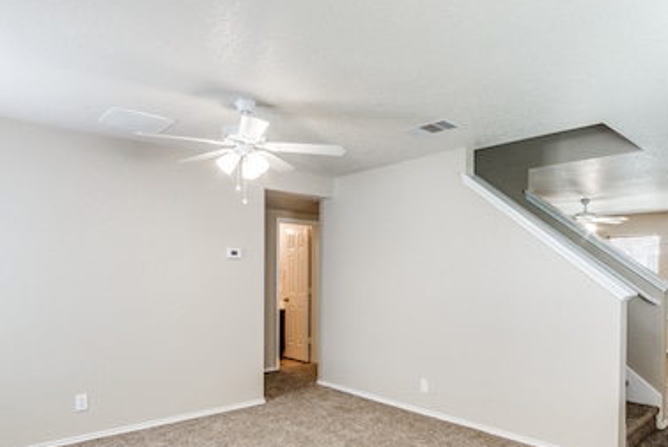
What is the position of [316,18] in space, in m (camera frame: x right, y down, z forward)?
(-0.07, -0.91, 2.32)

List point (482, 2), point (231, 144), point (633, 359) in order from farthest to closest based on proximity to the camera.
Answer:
point (633, 359) > point (231, 144) > point (482, 2)

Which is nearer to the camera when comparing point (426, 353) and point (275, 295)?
point (426, 353)

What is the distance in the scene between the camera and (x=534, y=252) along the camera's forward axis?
3.84m

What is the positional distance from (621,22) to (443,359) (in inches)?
123

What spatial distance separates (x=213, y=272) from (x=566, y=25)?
3649 millimetres

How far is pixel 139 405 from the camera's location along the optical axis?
421 centimetres

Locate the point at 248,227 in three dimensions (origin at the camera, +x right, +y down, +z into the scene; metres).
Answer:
(-0.86, 0.08, 5.06)

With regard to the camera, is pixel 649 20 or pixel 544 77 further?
pixel 544 77

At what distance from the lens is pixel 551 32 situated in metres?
2.34

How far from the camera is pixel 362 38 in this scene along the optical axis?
2.48 metres

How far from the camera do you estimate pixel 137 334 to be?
4287mm

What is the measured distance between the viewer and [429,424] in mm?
4136

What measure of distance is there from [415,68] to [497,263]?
2016mm

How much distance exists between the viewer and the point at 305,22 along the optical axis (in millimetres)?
2354

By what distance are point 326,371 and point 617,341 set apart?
3389mm

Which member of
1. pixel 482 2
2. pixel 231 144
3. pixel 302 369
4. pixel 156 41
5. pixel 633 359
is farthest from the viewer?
pixel 302 369

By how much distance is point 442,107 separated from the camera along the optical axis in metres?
3.40

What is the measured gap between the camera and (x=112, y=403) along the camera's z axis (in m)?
4.09

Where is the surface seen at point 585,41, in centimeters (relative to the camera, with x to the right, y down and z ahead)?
(125, -88, 241)

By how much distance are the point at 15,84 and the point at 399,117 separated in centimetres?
247

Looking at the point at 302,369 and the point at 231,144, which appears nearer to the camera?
the point at 231,144

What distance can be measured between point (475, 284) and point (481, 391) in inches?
37.7
